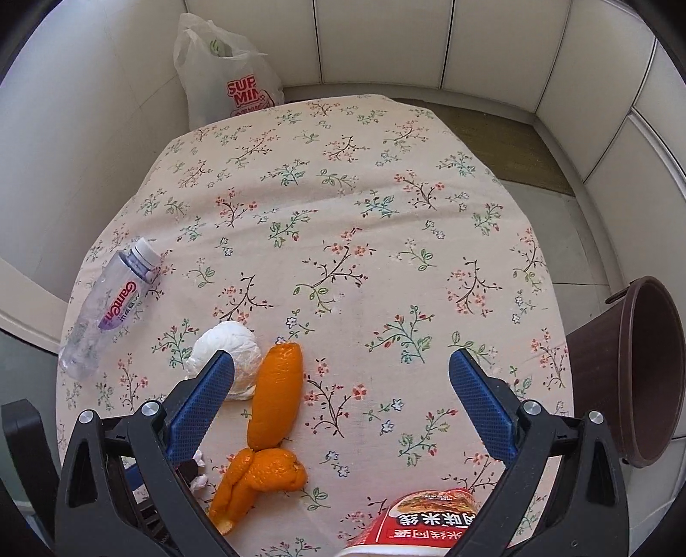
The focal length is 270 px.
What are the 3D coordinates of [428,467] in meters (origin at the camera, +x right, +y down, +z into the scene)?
(0.063, 0.140, 0.153)

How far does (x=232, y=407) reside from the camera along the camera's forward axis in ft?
0.589

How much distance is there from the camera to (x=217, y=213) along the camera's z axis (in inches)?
10.36

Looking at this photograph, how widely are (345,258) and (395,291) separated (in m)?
0.052

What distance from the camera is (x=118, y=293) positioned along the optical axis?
0.182 m

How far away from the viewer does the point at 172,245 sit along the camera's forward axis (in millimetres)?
249

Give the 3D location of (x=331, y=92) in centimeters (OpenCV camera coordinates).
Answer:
(-4.0, -64.7, 76.1)

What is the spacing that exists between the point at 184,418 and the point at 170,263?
0.228 metres

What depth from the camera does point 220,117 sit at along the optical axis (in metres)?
0.593

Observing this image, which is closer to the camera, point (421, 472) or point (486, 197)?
point (421, 472)

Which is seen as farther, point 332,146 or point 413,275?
point 332,146

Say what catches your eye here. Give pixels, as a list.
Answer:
- red instant-noodle cup (424, 525)

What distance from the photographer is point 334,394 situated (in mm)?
182

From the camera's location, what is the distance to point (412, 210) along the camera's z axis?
245mm

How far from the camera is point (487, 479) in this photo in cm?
14.1

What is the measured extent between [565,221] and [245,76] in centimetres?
98.4

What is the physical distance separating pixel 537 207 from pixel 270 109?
27.36 inches

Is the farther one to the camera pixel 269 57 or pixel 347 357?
pixel 269 57
